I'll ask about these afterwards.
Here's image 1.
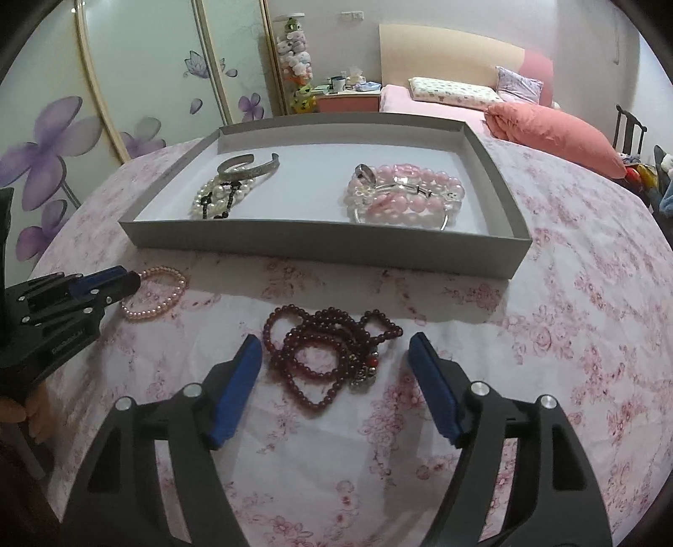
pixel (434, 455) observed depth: 8.7 centimeters
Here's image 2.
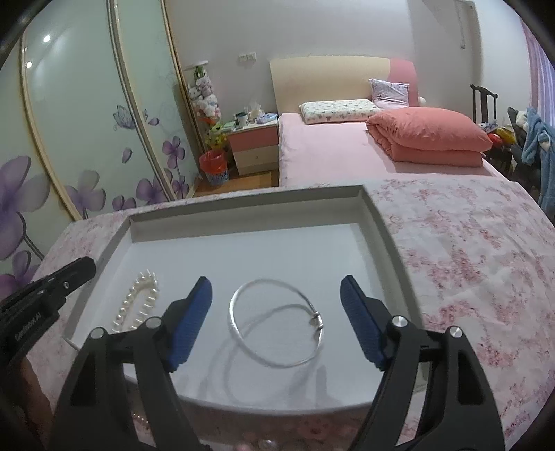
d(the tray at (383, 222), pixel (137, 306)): 26.0 centimeters
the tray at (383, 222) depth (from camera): 17.4 centimeters
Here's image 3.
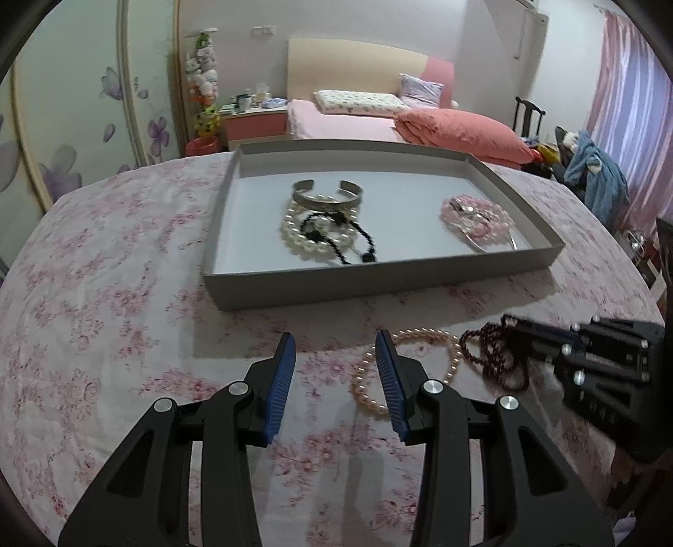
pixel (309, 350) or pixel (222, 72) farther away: Pixel (222, 72)
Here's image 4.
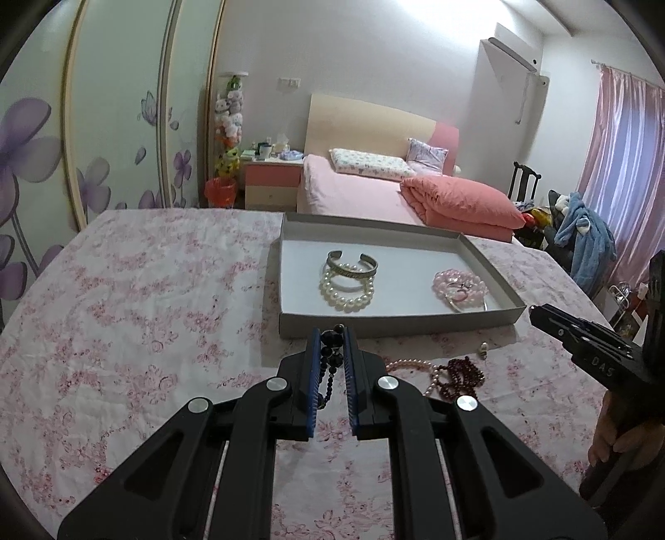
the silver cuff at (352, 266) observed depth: 33.2 centimeters
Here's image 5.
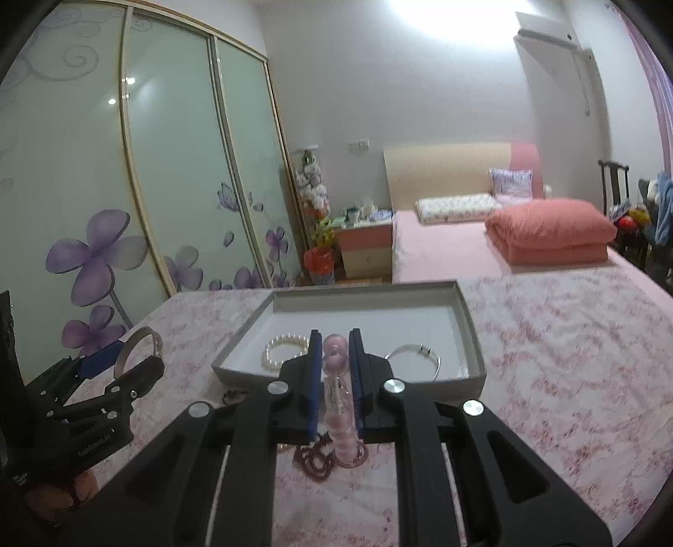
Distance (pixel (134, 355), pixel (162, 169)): 96.7 centimeters
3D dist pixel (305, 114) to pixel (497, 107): 176.5 centimeters
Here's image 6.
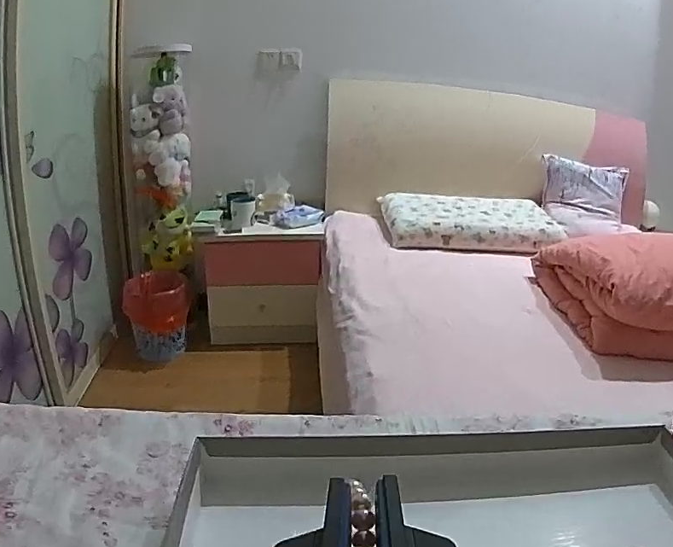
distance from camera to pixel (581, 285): 128.8 centimeters
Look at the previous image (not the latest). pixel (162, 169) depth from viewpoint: 95.6 centimeters
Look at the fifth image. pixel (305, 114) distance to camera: 203.4 centimeters
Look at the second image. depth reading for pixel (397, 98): 149.7 centimeters
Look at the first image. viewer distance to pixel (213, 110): 116.5 centimeters
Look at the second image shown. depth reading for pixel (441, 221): 20.1 centimeters
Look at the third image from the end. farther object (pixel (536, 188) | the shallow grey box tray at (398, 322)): Pixel (536, 188)
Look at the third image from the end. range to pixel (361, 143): 204.3 centimeters
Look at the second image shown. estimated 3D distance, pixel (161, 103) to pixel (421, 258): 191.0 centimeters
